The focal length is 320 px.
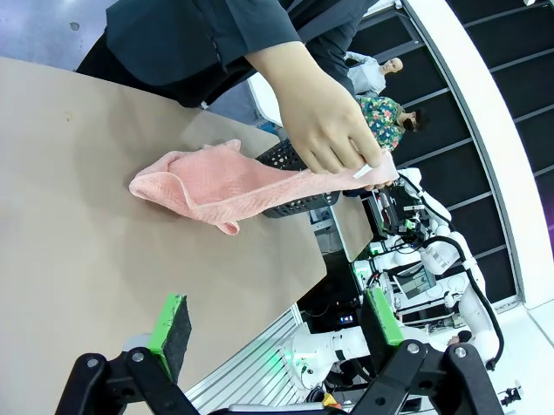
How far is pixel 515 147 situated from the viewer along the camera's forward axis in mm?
3646

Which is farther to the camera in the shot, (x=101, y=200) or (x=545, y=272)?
(x=545, y=272)

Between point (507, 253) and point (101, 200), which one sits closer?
point (101, 200)

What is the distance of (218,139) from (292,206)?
0.276 meters

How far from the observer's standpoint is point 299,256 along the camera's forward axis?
1051 mm

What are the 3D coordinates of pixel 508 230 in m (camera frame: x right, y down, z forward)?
(3.500, 0.337, 3.885)

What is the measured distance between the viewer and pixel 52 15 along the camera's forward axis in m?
1.306

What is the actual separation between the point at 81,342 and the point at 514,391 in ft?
2.681

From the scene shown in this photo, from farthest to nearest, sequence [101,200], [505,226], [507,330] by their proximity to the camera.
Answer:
[505,226] → [507,330] → [101,200]

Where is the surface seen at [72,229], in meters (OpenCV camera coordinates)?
(-0.293, 0.031, 0.389)

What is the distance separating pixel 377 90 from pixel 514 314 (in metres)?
3.868

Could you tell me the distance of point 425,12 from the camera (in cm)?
394.7

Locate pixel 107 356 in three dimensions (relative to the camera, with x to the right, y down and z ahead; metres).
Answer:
(-0.237, 0.207, 0.364)

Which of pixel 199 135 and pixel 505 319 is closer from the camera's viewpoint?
pixel 199 135

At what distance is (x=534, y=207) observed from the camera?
357.1 centimetres

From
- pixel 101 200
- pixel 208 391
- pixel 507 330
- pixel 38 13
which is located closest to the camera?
pixel 101 200

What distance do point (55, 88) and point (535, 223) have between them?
17.324 feet

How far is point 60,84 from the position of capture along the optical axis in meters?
0.425

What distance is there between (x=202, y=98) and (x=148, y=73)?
6.58 inches

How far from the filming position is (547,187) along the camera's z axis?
345.0 centimetres

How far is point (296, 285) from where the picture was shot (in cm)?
95.8

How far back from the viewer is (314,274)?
110.7cm

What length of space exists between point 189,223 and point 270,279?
0.304 m
